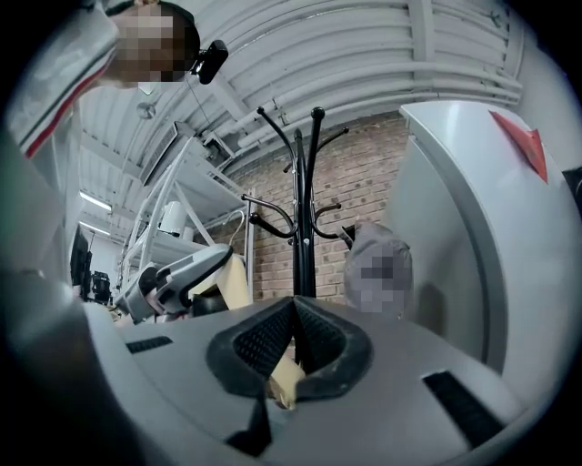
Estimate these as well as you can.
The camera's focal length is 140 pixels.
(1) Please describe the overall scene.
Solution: This is a wide-angle indoor view with a gripper in the foreground, beneath a white ceiling with beams and pipes. A black coat stand rises in front of a brick wall, with white shelving to the left and a large pale, smooth-sided object to the right. A person with a pixelated face, wearing a dark device on the head, leans in at the upper left.
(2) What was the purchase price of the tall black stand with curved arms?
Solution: The photo cannot show what the stand cost.
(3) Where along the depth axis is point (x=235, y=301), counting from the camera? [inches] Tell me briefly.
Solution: Around 5.5 inches.
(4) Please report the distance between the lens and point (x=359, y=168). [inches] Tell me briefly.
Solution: Around 34.1 inches.
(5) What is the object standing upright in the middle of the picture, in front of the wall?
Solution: A black coat rack.
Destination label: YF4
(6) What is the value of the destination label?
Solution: YF4
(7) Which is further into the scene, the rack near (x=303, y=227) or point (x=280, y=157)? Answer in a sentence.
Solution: That would be point (x=280, y=157).
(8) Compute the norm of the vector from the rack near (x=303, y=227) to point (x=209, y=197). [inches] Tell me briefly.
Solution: roughly 37.9 inches
